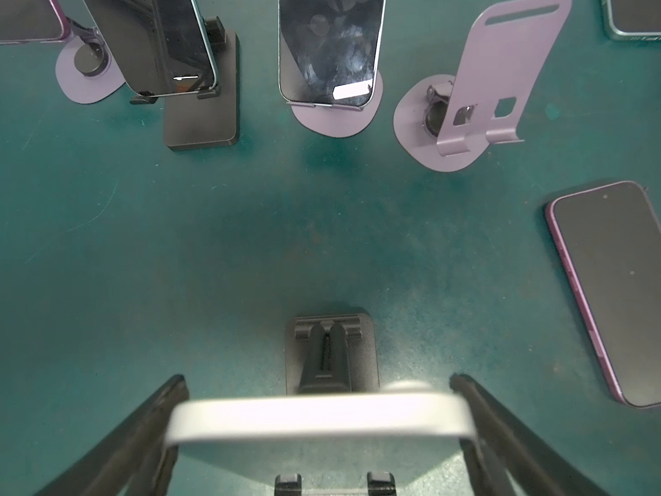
Operator: Taking min over x of the image's centre point and the white-rimmed phone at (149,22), which would be picked, the object or the centre?
Robot: the object
Operator: With pixel columns counted from the left edge, is the centre column minus the white-rimmed phone's column positive or negative?
Robot: positive
Operator: To hold on to the black phone stand at (200,124) for as long as possible while panning, which way should the camera go, left or right?
Robot: left
